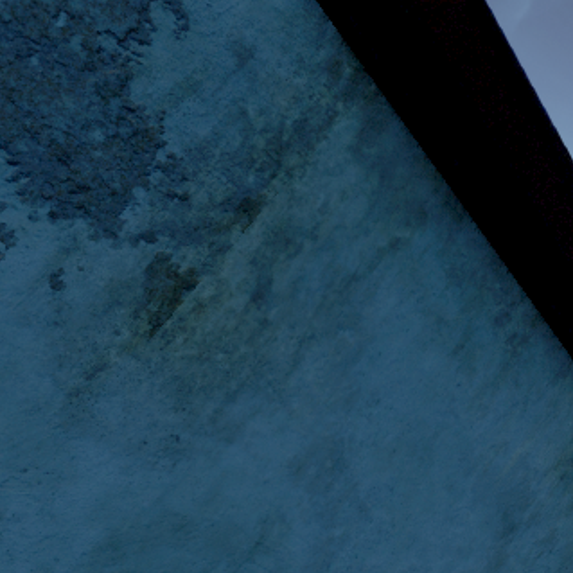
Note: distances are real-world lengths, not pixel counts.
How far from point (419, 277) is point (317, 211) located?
0.99ft

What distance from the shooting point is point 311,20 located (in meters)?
1.15

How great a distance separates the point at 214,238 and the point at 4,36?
0.43 meters

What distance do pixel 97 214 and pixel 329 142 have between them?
0.46m

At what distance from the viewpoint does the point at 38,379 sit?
104 cm

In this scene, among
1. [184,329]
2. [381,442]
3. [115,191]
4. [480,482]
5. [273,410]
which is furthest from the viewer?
[480,482]

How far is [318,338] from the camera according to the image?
4.07ft

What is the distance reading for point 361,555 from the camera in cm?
136

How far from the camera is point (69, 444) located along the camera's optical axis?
1.07m

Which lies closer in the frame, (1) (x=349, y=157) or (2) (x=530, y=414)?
(1) (x=349, y=157)

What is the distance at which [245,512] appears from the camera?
1219mm

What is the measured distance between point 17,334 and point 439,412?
942mm

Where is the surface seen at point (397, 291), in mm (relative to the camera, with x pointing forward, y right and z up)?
(1304, 260, -16)

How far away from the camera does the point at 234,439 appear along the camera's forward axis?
119cm

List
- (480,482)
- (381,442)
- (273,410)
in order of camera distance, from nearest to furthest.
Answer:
1. (273,410)
2. (381,442)
3. (480,482)

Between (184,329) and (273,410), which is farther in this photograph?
(273,410)

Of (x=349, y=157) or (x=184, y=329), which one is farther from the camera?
(x=349, y=157)

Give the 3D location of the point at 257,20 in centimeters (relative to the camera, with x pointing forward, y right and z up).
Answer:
(112, -4, 47)

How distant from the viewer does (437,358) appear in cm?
137

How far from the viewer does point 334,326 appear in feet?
4.11

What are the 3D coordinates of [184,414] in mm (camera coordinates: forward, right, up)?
(1143, -196, -255)

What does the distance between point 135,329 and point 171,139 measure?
0.34 metres

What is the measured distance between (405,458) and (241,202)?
2.41 ft
